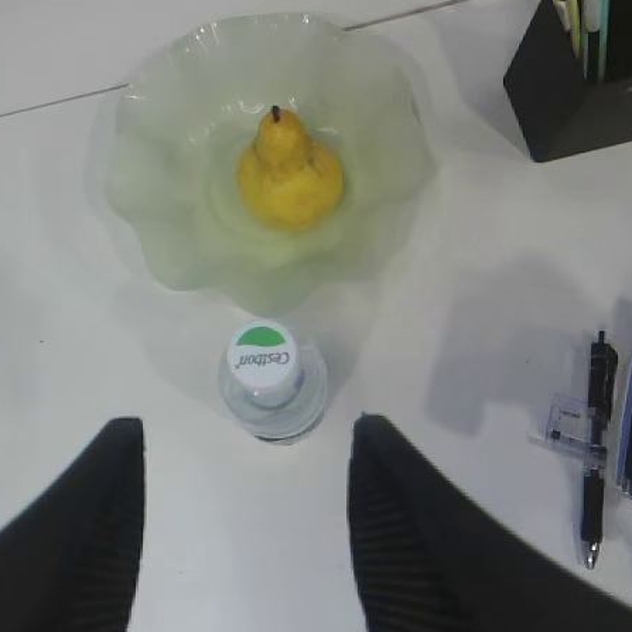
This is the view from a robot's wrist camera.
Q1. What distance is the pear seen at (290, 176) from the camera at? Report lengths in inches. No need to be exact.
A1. 18 in

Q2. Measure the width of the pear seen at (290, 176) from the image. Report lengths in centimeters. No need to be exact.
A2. 7 cm

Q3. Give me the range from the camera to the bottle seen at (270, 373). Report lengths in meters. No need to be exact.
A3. 0.30 m

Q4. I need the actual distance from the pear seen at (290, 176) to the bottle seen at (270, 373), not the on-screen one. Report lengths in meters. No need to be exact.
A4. 0.18 m

